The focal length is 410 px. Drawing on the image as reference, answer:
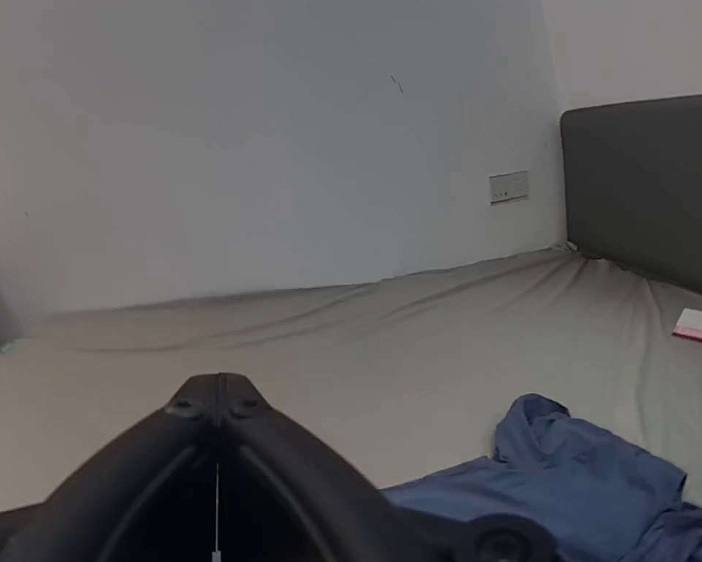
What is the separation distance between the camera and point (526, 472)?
55.5 cm

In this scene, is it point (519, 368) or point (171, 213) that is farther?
point (171, 213)

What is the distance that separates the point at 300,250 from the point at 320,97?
1.669 feet

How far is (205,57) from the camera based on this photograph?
1.12m

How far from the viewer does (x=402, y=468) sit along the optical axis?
0.62 meters

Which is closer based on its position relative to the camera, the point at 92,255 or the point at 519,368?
the point at 519,368

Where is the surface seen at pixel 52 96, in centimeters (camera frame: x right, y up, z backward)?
(-99.0, 61.0, -103.4)

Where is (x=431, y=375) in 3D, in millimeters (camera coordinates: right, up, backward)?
(173, -198, -869)

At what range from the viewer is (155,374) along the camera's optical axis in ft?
2.95

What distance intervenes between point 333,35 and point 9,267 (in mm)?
1465

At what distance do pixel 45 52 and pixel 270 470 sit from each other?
1.57 m

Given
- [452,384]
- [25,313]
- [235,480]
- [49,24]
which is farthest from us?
[25,313]

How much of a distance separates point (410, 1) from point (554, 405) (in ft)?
4.16

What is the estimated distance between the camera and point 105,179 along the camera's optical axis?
1.17m

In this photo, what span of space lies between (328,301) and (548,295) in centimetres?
66.8

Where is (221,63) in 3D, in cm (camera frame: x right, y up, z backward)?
(-38.7, 69.0, -114.2)

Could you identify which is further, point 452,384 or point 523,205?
point 523,205

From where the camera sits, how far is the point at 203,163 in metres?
1.23

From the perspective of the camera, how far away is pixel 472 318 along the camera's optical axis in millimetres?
1104

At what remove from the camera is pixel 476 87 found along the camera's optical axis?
135.0 cm

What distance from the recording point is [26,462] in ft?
1.79

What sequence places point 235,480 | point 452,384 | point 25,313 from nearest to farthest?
point 235,480 < point 452,384 < point 25,313

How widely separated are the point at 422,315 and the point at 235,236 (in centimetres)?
64.4
